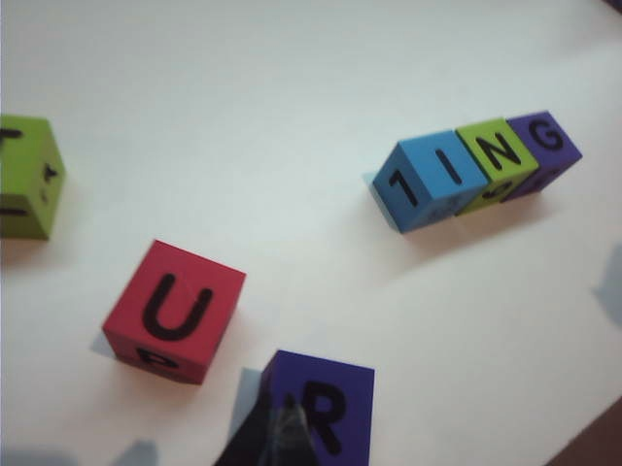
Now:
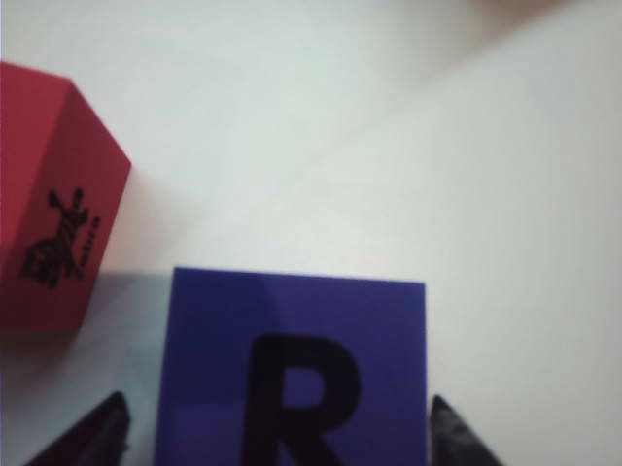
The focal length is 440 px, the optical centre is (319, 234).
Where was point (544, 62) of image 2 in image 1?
[446, 277]
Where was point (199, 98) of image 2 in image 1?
[272, 277]
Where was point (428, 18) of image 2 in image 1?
[387, 249]
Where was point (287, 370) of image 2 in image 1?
[318, 398]
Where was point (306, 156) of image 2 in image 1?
[322, 311]
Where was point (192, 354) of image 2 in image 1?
[283, 386]
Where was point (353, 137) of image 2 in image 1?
[346, 304]
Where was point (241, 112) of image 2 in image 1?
[292, 285]
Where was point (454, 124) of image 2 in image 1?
[398, 304]
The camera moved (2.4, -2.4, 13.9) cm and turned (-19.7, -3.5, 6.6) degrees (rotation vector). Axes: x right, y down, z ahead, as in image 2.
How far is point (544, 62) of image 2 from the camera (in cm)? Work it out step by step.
Match in image 1: (446, 277)
Lens distortion: small
Corrected for the turn = (446, 277) rotated by (19.7, 3.5, -6.6) degrees = (476, 105)
Parallax in x = 476 − 544 = -68 px
Pixels from centre = 476 − 319 = 157 px
Depth = (focal length × move right − pixels from centre × move ahead) / parallax = (440 × 2.4 − 157 × 13.9) / (-68) = (1056 − 2182.3) / (-68) = -1126.3 / (-68) = 16.6 cm
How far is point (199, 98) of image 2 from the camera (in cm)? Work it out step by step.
Match in image 1: (272, 277)
Lens distortion: small
Corrected for the turn = (272, 277) rotated by (19.7, 3.5, -6.6) degrees = (295, 128)
Parallax in x = 295 − 199 = 96 px
Pixels from centre = 295 − 319 = -24 px
Depth = (focal length × move right − pixels from centre × move ahead) / parallax = (440 × 2.4 − (-24) × 13.9) / 96 = (1056 − (-333.6)) / 96 = 1389.6 / 96 = 14.5 cm
